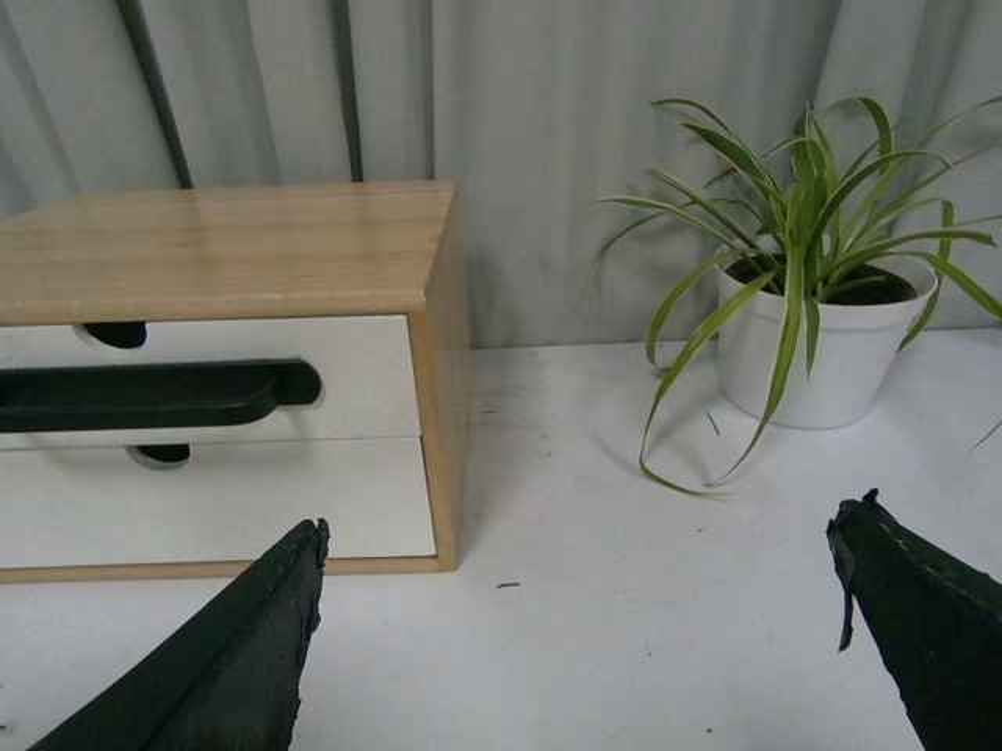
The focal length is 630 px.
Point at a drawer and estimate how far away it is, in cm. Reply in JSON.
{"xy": [91, 507], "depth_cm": 40.8}
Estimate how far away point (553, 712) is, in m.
0.35
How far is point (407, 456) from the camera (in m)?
0.39
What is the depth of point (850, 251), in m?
0.55
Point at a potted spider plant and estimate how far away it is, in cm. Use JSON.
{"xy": [839, 312], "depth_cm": 49.6}
